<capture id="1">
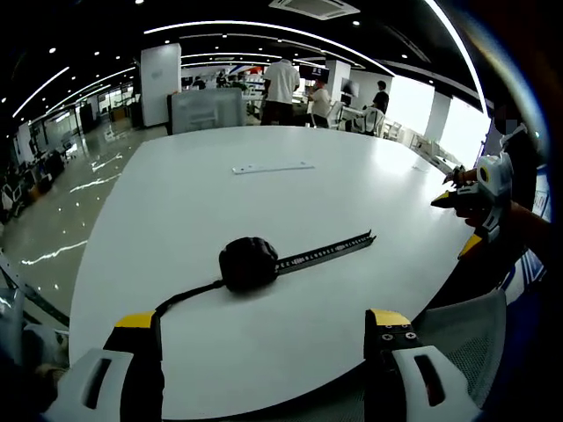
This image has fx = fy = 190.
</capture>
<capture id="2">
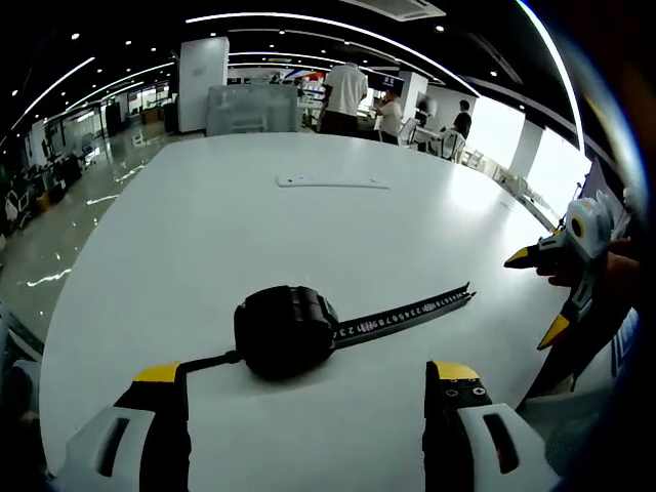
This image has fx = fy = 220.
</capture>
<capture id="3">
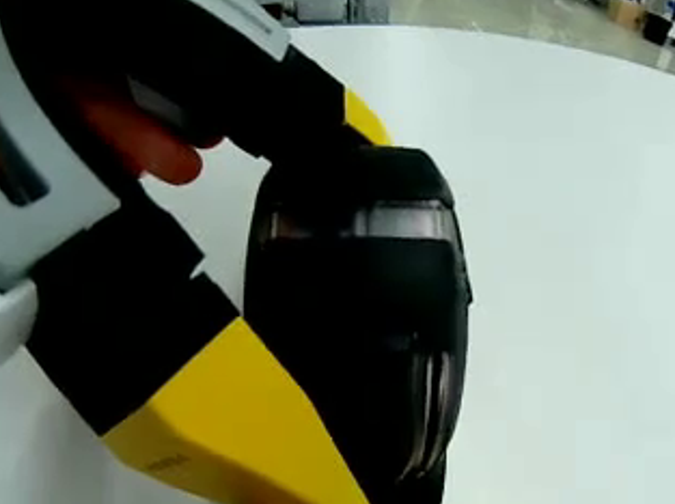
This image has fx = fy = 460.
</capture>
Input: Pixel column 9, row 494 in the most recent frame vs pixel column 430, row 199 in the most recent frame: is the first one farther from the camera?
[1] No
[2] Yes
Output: 2
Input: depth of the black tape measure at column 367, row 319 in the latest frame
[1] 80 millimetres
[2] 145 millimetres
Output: 1
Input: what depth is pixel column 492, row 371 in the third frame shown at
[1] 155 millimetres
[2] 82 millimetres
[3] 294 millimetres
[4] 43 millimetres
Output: 1
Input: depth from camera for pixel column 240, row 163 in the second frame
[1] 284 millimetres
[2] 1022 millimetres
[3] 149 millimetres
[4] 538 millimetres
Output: 4
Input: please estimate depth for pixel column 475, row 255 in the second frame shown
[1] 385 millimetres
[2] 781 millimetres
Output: 1
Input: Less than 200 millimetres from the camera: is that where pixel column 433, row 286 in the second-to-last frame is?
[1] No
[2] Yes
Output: 1
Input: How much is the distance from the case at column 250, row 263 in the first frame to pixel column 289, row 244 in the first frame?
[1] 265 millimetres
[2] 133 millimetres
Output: 2
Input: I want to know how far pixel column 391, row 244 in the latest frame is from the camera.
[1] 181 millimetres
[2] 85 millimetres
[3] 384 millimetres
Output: 2
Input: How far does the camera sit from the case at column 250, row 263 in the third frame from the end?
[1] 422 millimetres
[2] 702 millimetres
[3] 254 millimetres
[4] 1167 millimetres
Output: 3
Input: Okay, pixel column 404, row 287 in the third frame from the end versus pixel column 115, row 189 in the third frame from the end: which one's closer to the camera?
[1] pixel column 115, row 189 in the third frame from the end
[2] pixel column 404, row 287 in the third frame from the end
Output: 2
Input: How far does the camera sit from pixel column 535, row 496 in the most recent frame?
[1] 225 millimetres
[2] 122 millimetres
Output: 2
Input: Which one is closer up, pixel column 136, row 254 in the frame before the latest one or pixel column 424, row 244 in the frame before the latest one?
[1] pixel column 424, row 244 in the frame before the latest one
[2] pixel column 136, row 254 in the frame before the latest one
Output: 2
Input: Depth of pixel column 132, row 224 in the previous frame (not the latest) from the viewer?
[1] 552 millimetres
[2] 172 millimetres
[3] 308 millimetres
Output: 3
